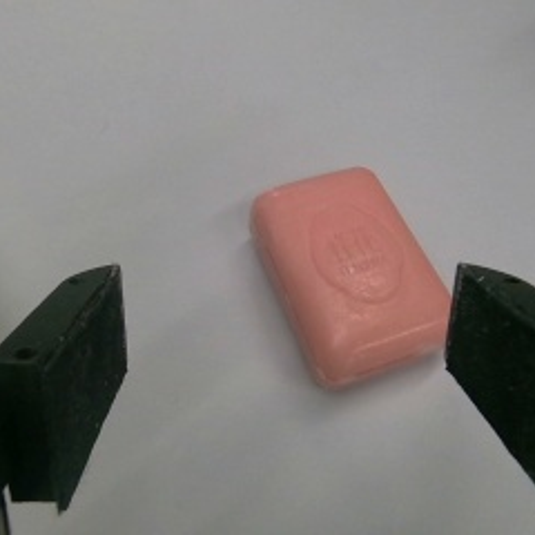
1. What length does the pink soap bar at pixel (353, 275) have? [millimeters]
74 mm.
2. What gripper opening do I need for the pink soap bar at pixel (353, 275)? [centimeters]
5.2 cm.
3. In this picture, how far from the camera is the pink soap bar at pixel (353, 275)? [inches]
6.5 in.
